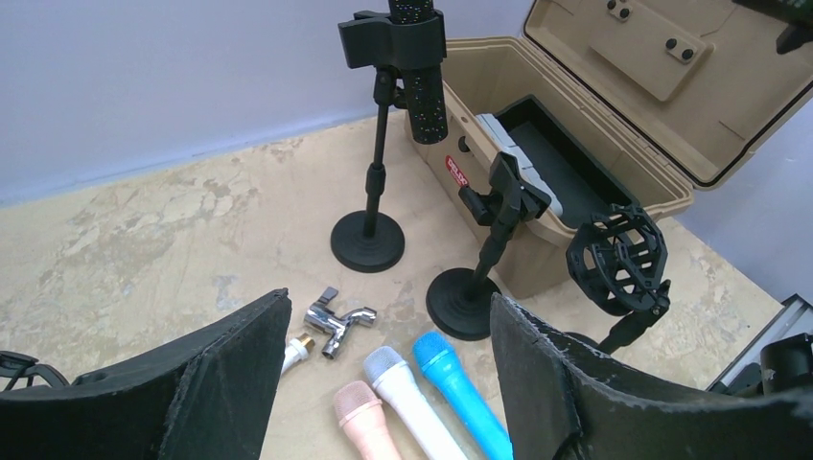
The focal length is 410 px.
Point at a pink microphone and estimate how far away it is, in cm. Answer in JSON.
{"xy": [357, 404], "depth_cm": 42.1}
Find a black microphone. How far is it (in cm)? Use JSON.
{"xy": [428, 88], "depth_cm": 39.7}
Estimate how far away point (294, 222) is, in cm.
62.1
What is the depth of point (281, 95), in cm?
71.0
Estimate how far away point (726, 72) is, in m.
0.513
